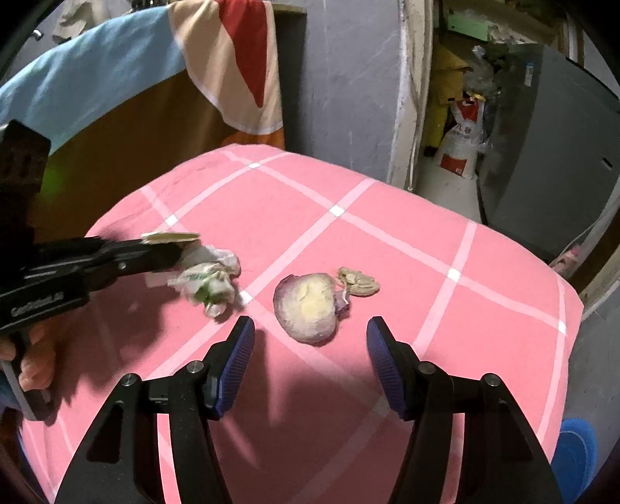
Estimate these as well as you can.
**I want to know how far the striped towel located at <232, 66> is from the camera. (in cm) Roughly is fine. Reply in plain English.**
From the viewpoint of this photo, the striped towel located at <232, 66> is 26 cm away.

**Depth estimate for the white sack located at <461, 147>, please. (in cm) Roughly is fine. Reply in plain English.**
From where the picture was taken, the white sack located at <461, 147> is about 102 cm away.

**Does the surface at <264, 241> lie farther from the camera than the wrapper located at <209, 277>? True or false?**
True.

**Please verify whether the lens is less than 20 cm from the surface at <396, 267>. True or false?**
True.

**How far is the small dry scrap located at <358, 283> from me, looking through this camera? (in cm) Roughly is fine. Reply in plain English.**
The small dry scrap located at <358, 283> appears at a camera distance of 14 cm.

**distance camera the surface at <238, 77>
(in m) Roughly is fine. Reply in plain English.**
The surface at <238, 77> sits 0.29 m from the camera.

